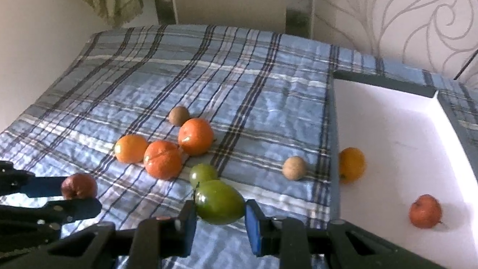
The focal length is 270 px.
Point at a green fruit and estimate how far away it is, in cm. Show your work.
Location: (219, 203)
Edge pixels: (219, 180), (219, 224)
Size in the image = 224 - 180 = 44 px
True size ≈ 2.4 cm
Distance from the camera = focal length · true size / size in the image = 270 · 2.4 / 44 = 14.7 cm
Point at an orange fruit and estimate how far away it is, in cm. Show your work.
Location: (195, 134)
Edge pixels: (196, 118), (196, 155)
Size in the image = 155 - 118 = 37 px
True size ≈ 3.8 cm
Distance from the camera = focal length · true size / size in the image = 270 · 3.8 / 37 = 27.7 cm
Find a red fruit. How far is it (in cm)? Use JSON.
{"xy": [426, 209], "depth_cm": 17.5}
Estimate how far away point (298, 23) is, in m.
0.518
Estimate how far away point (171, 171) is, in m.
0.257
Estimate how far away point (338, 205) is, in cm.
17.6
